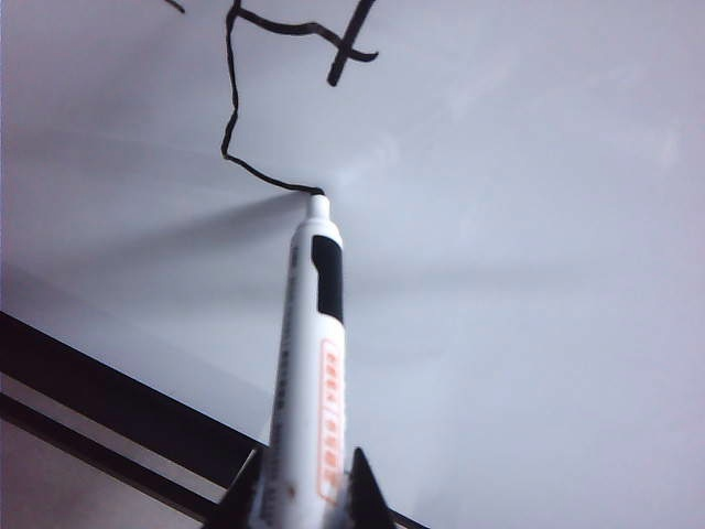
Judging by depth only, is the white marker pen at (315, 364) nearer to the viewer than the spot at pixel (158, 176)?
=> Yes.
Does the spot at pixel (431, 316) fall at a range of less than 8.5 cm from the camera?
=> No.
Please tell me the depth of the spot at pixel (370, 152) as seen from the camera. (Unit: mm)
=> Approximately 143 mm.
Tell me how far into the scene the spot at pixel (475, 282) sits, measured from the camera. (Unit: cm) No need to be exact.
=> Approximately 17 cm.
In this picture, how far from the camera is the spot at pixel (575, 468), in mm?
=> Approximately 224 mm.
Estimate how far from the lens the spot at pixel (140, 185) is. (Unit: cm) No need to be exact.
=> Approximately 20 cm.
